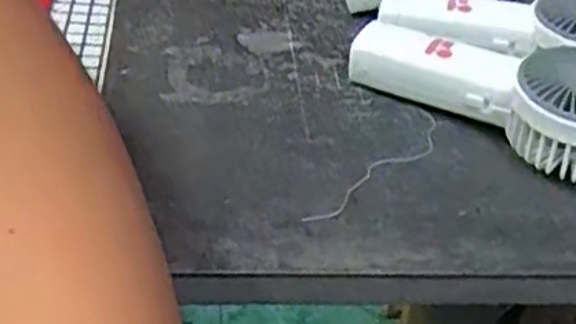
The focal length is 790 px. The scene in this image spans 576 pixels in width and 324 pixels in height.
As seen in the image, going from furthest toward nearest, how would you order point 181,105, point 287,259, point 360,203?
point 181,105 → point 360,203 → point 287,259

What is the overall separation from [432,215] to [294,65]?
0.376 feet

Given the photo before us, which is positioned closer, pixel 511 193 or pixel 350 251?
pixel 350 251

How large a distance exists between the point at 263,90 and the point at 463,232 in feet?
0.39

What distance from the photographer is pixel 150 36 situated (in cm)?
39.2

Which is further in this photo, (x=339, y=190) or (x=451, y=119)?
(x=451, y=119)

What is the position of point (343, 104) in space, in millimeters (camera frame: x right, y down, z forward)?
(26, -27, 373)

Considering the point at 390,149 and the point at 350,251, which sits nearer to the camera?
the point at 350,251

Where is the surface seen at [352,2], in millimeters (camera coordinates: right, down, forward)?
(35, -87, 430)

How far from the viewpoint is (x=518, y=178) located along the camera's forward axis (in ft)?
1.12

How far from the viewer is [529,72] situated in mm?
347

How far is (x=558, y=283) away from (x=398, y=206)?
0.07 metres

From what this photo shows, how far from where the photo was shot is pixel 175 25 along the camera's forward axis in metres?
0.40

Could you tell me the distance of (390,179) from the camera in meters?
0.33

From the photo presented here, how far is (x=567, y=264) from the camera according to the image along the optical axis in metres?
0.31

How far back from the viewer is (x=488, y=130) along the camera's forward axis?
36.2cm

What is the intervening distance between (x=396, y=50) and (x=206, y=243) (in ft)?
0.46

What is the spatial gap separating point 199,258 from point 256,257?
0.02m

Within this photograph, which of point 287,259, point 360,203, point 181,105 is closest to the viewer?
point 287,259

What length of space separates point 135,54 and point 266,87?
65 millimetres

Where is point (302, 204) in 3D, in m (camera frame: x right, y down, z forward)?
(0.006, 0.017, 0.314)

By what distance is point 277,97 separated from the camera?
0.37m

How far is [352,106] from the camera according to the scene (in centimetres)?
37.2
